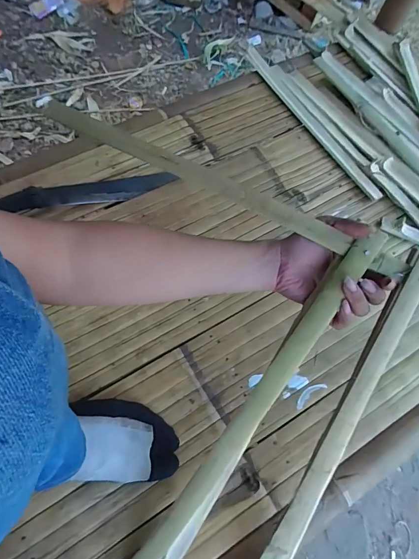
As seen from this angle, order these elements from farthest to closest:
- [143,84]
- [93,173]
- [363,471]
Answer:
[143,84], [93,173], [363,471]

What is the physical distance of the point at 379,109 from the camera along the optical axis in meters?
0.73

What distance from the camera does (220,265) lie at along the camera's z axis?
15.27 inches

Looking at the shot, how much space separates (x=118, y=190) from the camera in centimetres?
63.2

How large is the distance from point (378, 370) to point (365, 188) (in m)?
0.42

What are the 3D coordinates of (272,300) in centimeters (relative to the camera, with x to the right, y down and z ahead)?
(10.6, 3.5, 57.5)

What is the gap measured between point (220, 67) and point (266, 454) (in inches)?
76.07

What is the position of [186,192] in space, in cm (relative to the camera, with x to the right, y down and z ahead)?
(-4.3, -16.3, 63.9)

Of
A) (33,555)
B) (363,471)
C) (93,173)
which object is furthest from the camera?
(93,173)

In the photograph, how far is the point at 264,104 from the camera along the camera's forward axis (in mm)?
758

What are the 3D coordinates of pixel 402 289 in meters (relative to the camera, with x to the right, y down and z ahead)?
(0.211, 0.011, 0.372)

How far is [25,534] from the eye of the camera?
417 millimetres

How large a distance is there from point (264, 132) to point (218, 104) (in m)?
0.12

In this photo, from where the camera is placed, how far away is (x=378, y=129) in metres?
0.72

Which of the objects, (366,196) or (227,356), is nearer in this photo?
(227,356)

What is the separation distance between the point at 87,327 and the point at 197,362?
0.18m

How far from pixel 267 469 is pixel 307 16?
7.463 ft

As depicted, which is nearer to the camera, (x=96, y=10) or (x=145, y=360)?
(x=145, y=360)

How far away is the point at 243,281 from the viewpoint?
399mm

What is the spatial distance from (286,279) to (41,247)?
0.855 ft

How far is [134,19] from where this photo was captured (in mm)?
1900

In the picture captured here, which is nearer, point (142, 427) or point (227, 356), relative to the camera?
point (142, 427)

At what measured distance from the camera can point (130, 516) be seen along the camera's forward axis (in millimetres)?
435
